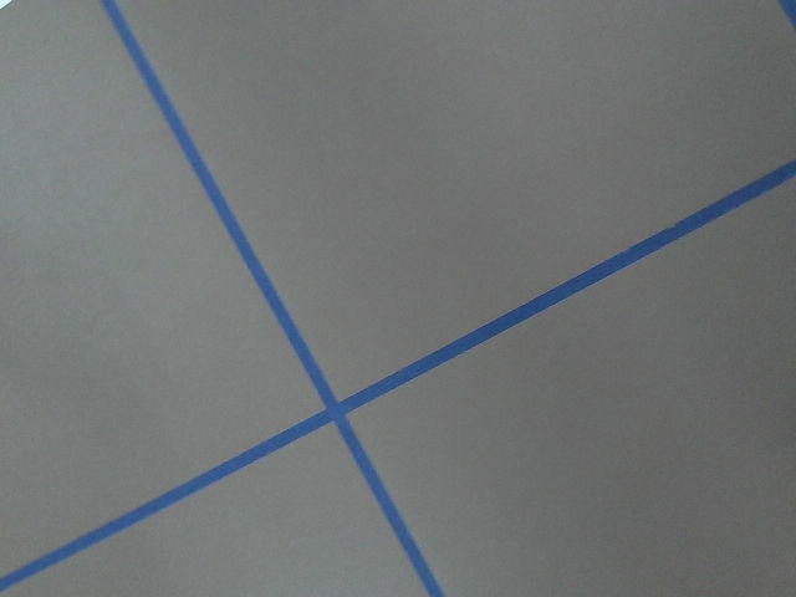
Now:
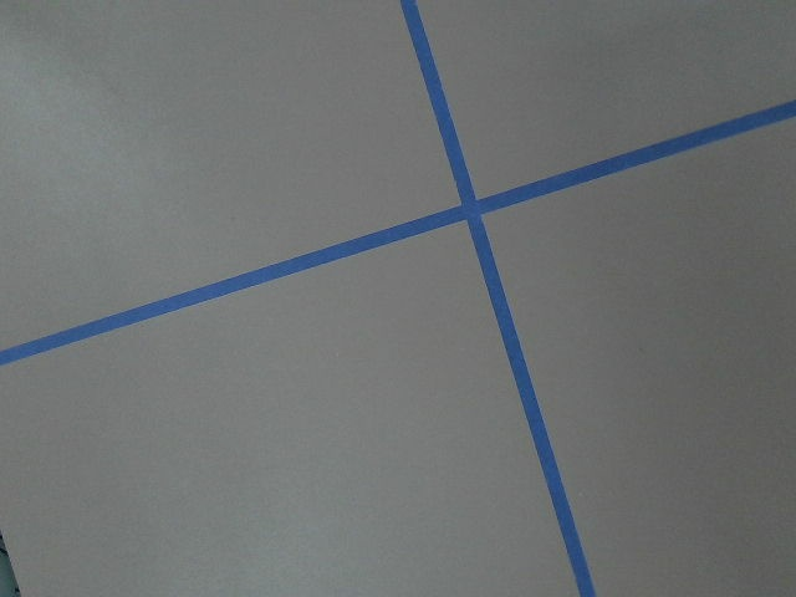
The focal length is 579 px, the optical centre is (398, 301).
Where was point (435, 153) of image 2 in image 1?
[294, 366]
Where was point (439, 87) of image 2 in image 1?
[285, 308]
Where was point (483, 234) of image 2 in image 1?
[351, 431]
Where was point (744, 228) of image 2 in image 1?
[581, 385]
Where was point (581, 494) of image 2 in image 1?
out of view
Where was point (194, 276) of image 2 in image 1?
[112, 509]
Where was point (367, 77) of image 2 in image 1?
[221, 310]
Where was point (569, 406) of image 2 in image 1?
[460, 572]
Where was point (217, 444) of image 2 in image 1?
out of view
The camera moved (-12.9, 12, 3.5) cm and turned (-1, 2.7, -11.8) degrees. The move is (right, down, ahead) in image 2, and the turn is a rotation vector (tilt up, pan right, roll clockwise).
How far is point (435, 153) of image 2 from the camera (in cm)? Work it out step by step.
In image 1: (294, 366)
Lens distortion: small
Corrected for the turn = (294, 366) rotated by (1, -2.7, 11.8) degrees = (256, 331)
Disparity in x = 256 - 435 = -179 px
Pixels from centre = 256 - 398 = -142 px
Depth = (focal length * move right - pixels from centre * move ahead) / disparity = (579 * (-12.9) - (-142) * 3.5) / (-179) = (-7469.1 - (-497)) / (-179) = -6972.1 / (-179) = 39.0 cm
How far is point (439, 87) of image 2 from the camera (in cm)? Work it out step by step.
In image 1: (285, 308)
Lens distortion: small
Corrected for the turn = (285, 308) rotated by (1, -2.7, 11.8) degrees = (259, 272)
Disparity in y = 272 - 87 = 185 px
Pixels from centre = 272 - 301 = -29 px
Depth = (focal length * move down - pixels from centre * move ahead) / disparity = (579 * 12 - (-29) * 3.5) / 185 = (6948 - (-101.5)) / 185 = 7049.5 / 185 = 38.1 cm
